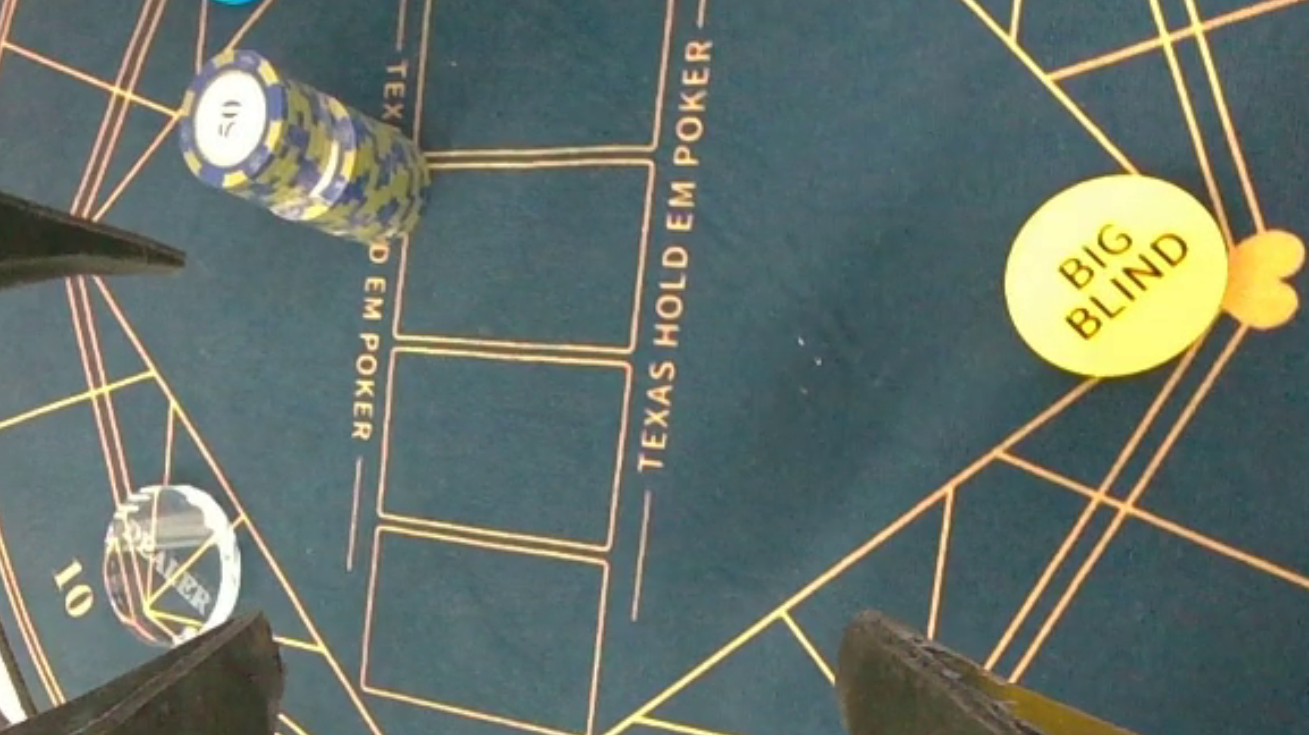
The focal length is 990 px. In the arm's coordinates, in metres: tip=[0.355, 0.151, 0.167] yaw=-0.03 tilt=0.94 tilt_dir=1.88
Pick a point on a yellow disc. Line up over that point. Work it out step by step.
Yellow disc: pixel (1115, 264)
Going straight down, the gripper lands at: (776, 568)
Offset right in the image ≈ 0.088 m
Offset up in the image ≈ 0.080 m
Image right, in the arm's axes = (cos(yaw), sin(yaw)) = (cos(-0.03), sin(-0.03)) = (1.000, -0.030)
Image up, in the arm's axes = (-sin(yaw), cos(yaw)) = (0.030, 1.000)
Move = offset right × image right + offset up × image up = 0.088 × (1.000, -0.030) + 0.080 × (0.030, 1.000) = (0.090, 0.077) m
Target = tip + move = (0.355, 0.151) + (0.090, 0.077) = (0.445, 0.228) m
Distance to move = √(0.090² + 0.077²) = 0.118 m
Lined up already (within 0.02 m)? 0.118 ≥ 0.02, so no
